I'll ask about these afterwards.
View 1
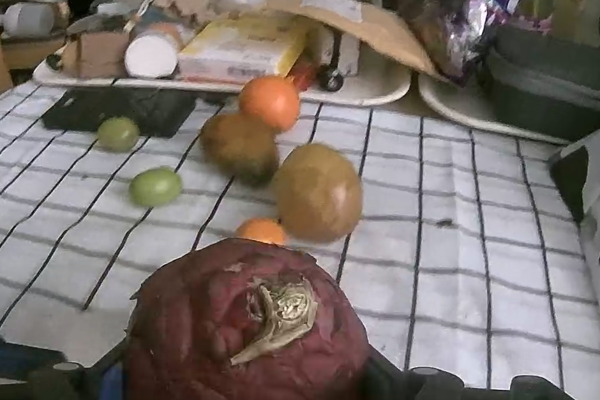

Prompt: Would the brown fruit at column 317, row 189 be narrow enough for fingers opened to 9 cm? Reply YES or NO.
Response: YES

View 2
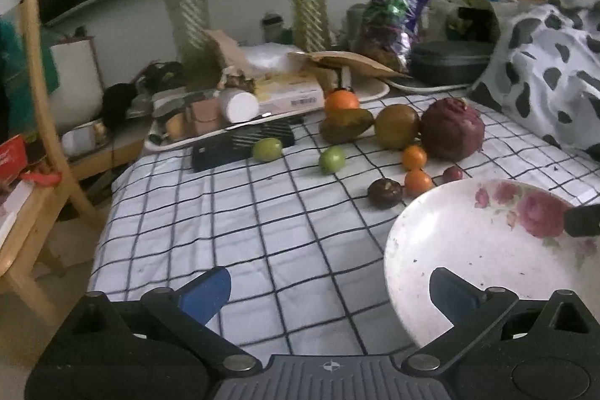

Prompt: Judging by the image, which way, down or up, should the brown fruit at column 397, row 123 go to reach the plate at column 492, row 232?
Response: down

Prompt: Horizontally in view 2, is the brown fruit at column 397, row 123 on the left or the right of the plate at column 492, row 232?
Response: left

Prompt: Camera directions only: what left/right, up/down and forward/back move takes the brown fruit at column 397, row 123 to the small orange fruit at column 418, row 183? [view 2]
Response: right: 0.8 cm, down: 7.1 cm and back: 5.6 cm

